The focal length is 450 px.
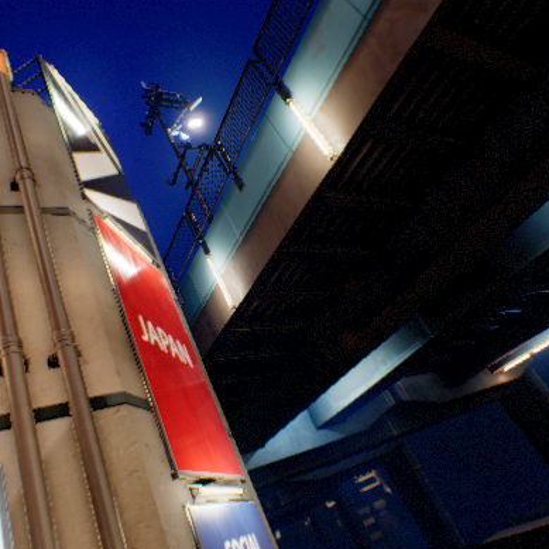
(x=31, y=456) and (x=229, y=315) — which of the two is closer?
(x=31, y=456)

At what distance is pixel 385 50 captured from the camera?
26.8 feet

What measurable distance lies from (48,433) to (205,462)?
7.83ft

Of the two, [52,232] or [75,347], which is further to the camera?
[52,232]

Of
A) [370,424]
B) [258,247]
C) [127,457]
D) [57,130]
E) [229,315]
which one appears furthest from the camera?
[370,424]

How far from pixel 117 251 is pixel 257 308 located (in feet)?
22.3

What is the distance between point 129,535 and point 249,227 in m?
8.40

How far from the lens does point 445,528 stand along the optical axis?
4231 cm

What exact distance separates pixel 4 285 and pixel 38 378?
1097mm

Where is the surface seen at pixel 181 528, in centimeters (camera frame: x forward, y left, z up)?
(455, 99, -268)

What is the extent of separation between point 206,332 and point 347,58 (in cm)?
830

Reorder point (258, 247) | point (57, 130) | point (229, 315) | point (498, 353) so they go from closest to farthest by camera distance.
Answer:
point (57, 130), point (258, 247), point (229, 315), point (498, 353)

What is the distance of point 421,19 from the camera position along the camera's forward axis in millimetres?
7619

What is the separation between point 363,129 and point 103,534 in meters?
7.78

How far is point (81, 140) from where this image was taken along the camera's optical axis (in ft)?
28.8

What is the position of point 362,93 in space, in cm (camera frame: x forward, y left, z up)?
(859, -153, 325)

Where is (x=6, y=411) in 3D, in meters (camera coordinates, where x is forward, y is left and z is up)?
(4.20, 2.70, -1.38)

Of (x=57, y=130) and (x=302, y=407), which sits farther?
(x=302, y=407)

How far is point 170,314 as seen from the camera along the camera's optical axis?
8.23 m

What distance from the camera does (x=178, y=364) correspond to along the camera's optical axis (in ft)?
23.4

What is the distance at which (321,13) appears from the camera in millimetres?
9240

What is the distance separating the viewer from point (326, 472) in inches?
1551

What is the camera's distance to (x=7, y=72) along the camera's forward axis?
754 centimetres
